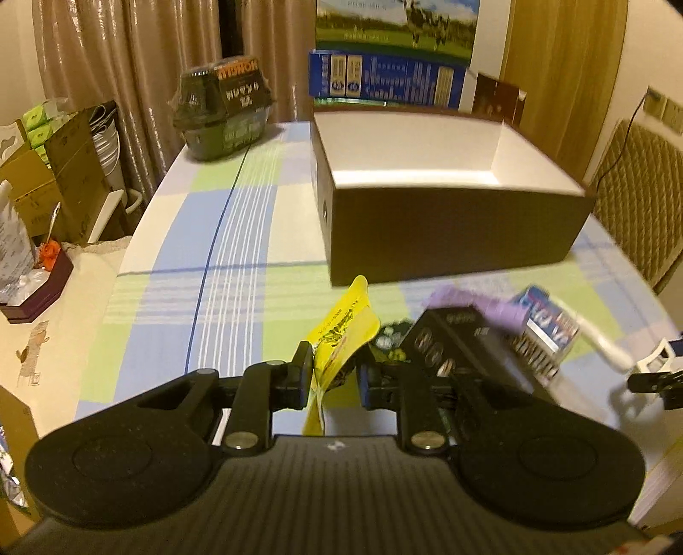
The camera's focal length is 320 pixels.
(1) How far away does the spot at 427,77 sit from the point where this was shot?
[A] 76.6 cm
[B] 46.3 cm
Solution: [B] 46.3 cm
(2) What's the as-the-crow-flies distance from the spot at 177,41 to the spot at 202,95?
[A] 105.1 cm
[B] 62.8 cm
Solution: [A] 105.1 cm
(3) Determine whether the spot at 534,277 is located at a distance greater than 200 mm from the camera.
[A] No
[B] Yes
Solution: [B] Yes
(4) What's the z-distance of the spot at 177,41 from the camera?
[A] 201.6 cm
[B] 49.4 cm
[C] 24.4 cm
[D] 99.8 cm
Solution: [D] 99.8 cm
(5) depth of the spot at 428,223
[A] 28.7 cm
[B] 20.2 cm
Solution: [A] 28.7 cm
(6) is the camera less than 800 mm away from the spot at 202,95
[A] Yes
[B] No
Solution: [A] Yes
